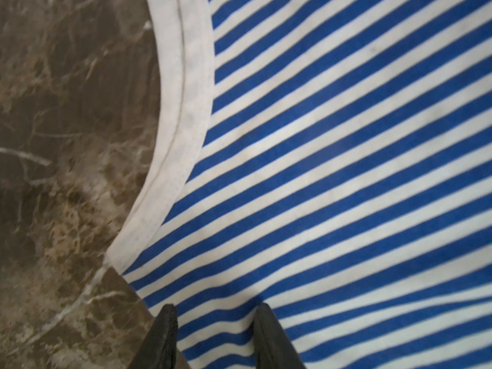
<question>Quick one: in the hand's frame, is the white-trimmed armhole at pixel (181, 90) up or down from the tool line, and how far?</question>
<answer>You need 7.9 cm up.</answer>
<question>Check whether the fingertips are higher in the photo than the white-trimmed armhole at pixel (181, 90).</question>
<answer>No.</answer>
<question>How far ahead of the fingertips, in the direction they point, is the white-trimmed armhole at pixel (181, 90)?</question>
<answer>4.2 cm or so.</answer>
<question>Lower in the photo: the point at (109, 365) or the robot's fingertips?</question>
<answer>In the photo, the point at (109, 365) appears lower than the robot's fingertips.</answer>
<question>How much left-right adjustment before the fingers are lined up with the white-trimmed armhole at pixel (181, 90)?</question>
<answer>1.4 cm left, approximately.</answer>
